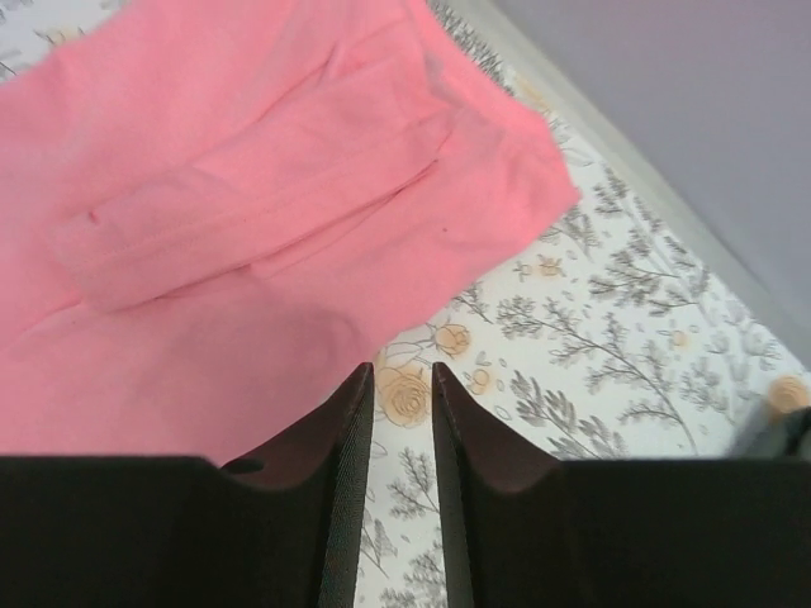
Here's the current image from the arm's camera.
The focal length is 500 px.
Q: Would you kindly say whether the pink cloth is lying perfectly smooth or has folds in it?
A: The pink cloth has folds in it.
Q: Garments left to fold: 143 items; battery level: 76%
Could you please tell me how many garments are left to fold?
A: There are 143 items left to fold.
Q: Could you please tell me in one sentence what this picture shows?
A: A piece of pink fabric lies on a white surface with a floral pattern, with dark gripper fingers in view at the bottom.
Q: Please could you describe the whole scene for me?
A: A soft pink cloth is spread with some folds across a white surface printed with leafy sprigs and tan flowers. Two dark gripper fingers reach in from the bottom edge, and a plain grey area fills the upper right corner. Part of another dark object shows at the lower right.
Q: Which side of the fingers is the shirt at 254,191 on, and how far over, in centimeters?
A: Left by 7.0 centimetres
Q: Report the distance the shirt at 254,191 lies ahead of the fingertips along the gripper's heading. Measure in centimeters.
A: 10.8 centimetres
